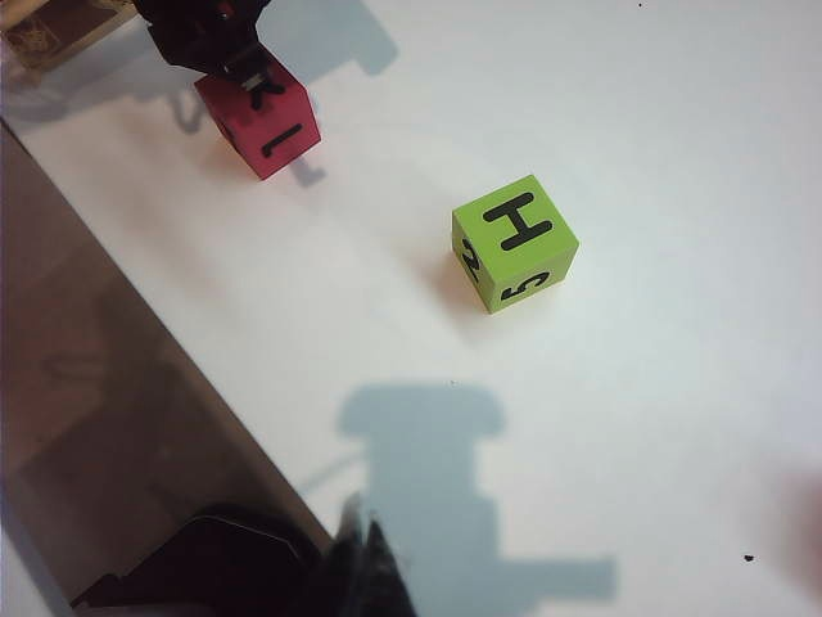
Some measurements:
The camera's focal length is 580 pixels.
Would you be wrong to say the red block at pixel (270, 135) is in neither the centre nor the left of the picture? -> Yes.
If the robot finishes with the red block at pixel (270, 135) and moves on to the green block at pixel (515, 243), is its sideways motion in the image to the left or right? -> Right.
In image coordinates where y increases downward, which object has the smaller y value: the red block at pixel (270, 135) or the green block at pixel (515, 243)? -> The red block.
